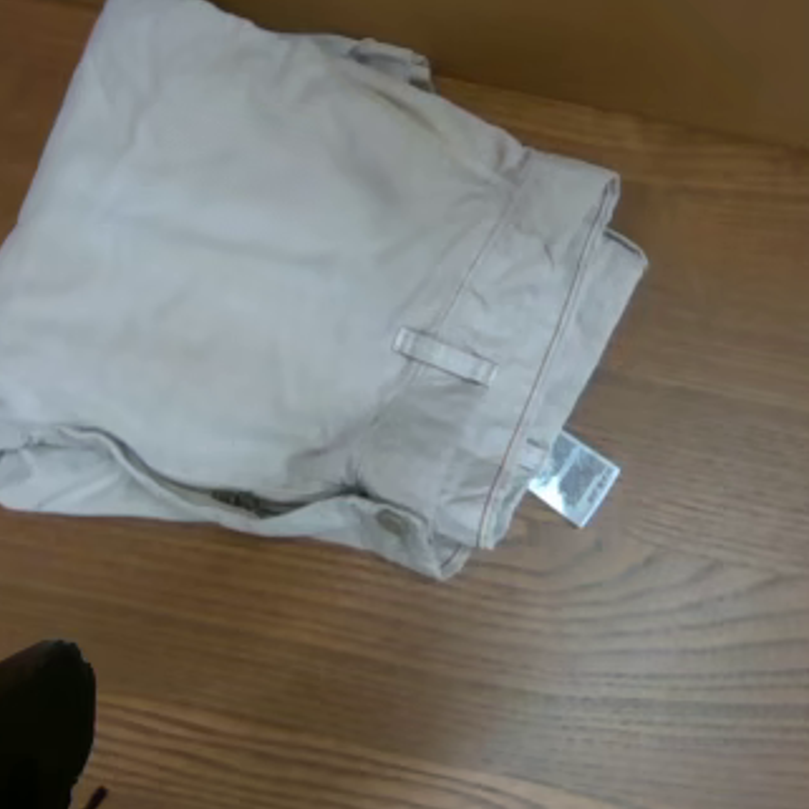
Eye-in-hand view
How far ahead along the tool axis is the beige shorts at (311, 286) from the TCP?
31.7cm.
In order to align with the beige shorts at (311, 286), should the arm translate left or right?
Left!
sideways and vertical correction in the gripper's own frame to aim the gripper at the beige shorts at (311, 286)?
The sideways and vertical offset from the gripper's axis to the beige shorts at (311, 286) is 8.5cm to the left and 5.6cm down.
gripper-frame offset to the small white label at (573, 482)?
Go 4.7cm to the right, 15.5cm down and 29.4cm forward.
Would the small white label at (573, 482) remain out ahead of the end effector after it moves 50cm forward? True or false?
False
